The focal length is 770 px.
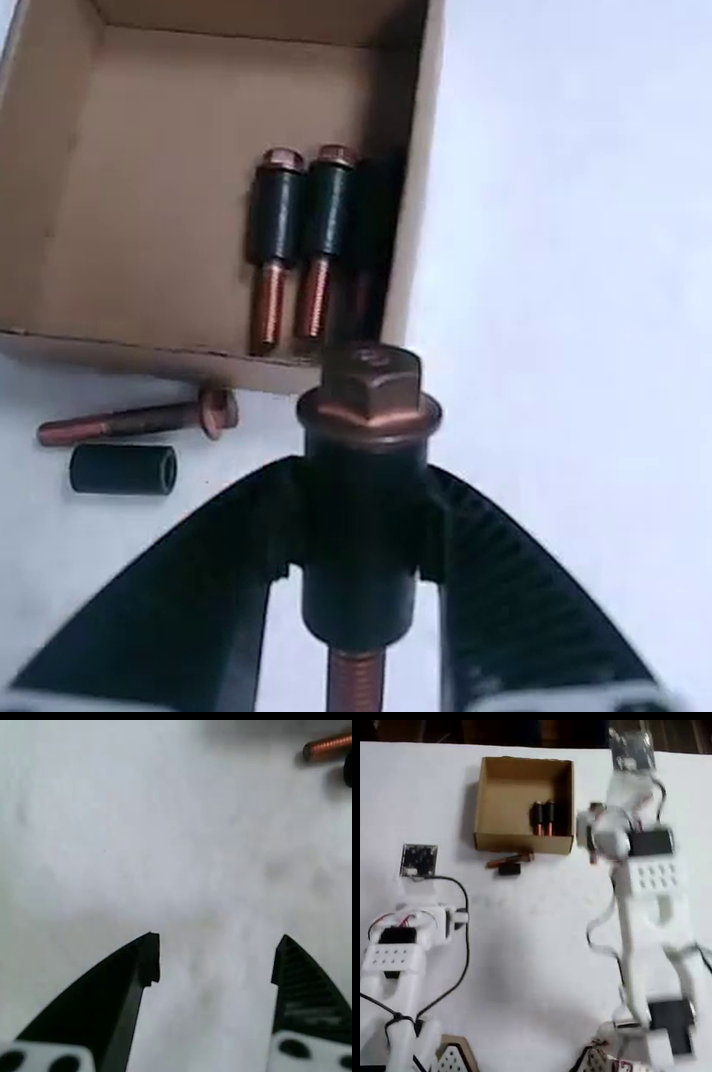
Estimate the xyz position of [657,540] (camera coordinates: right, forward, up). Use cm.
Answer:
(10.5, 26.4, -6.4)

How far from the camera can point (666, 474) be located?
26.9cm

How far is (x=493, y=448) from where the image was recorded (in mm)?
277

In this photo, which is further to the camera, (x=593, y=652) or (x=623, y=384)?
(x=623, y=384)

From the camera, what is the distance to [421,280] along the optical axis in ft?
0.97

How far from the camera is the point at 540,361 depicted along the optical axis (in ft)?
0.93

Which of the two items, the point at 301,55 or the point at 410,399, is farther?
the point at 301,55

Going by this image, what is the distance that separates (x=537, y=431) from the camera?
0.909 ft

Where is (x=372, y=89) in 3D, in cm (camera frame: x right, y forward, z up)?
(0.7, 32.5, 11.1)

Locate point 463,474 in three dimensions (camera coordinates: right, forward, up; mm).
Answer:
(39, 276, -43)

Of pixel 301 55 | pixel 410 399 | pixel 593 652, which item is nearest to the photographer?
pixel 593 652

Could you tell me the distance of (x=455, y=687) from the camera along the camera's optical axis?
8.3 centimetres

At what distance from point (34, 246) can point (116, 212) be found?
35mm

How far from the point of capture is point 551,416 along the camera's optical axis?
0.913 feet

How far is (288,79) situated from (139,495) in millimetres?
182

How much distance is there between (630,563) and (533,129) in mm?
172

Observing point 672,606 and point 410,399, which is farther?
point 672,606

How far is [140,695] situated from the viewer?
3.23 inches

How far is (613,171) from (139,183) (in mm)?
193

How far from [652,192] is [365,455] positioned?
22.7cm

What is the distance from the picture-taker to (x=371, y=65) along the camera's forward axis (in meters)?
0.33

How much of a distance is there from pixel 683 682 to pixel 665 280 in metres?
0.14

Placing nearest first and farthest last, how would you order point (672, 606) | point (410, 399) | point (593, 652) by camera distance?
point (593, 652), point (410, 399), point (672, 606)
